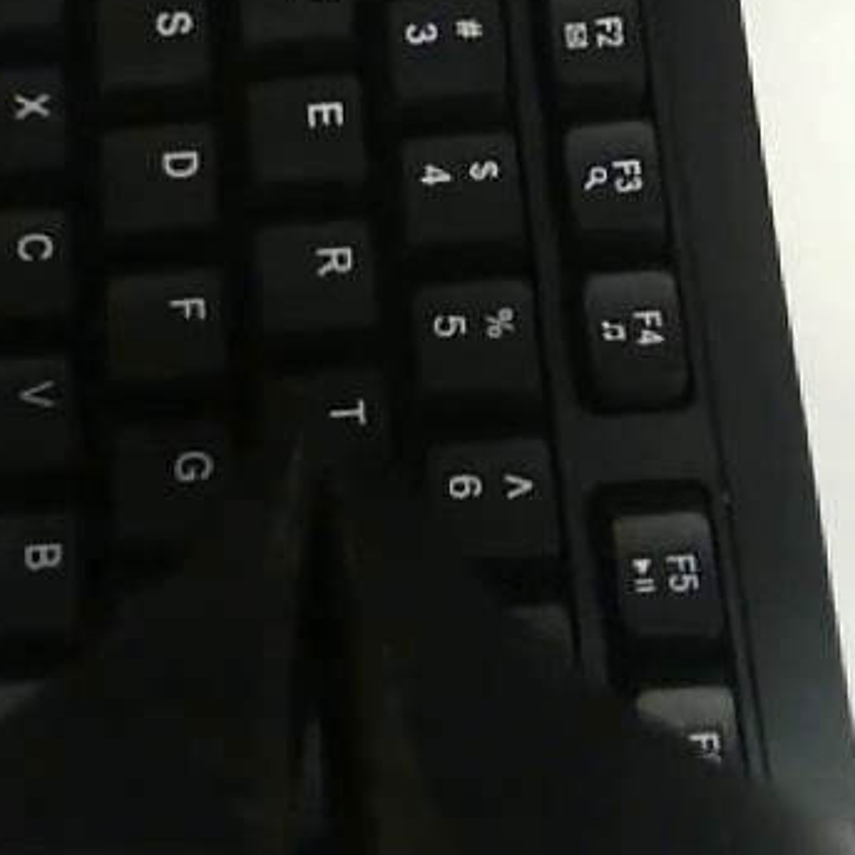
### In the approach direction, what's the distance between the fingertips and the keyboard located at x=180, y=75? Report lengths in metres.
0.053 m

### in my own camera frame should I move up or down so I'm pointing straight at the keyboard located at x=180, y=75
up

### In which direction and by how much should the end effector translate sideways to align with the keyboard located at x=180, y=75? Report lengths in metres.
left: 0.016 m

